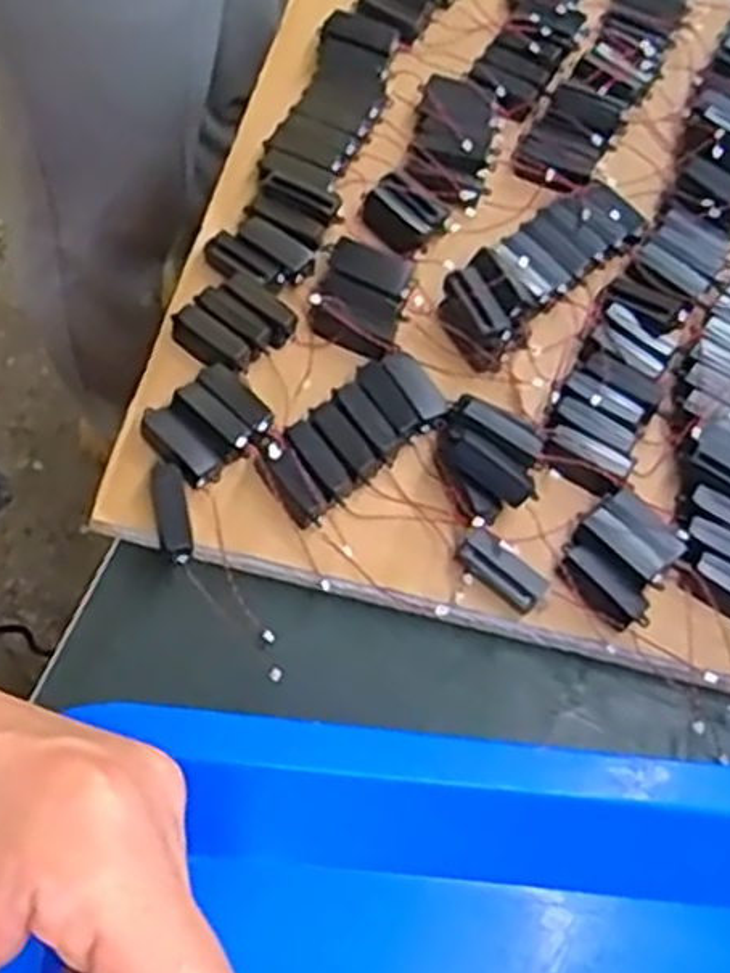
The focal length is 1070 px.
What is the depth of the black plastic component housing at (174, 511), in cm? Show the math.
Endpoints: (164, 460), (178, 563)
Real size ≈ 3.1 cm
Size in the image = sqrt((178 - 164)^2 + (563 - 460)^2) = 104 px
Distance from the camera = focal length * real size / size in the image = 1070 * 3.1 / 104 = 31.9 cm
